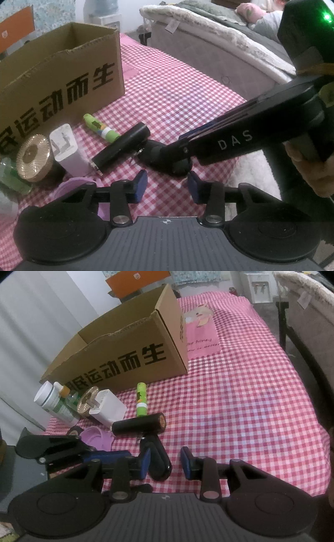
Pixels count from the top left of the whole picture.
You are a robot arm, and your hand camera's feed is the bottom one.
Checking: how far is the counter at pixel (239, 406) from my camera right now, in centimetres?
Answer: Roughly 16.7 centimetres.
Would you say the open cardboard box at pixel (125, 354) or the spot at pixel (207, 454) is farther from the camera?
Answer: The open cardboard box at pixel (125, 354) sits farther back.
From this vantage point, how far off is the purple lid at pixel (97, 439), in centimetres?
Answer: 22.9 centimetres from the camera.
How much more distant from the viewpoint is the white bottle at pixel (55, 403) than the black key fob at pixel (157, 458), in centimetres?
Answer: 8.2 centimetres behind.
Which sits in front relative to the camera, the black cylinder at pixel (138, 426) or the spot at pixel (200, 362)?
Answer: The black cylinder at pixel (138, 426) is the nearer one.
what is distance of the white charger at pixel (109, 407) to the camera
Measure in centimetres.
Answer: About 20.7 centimetres from the camera.
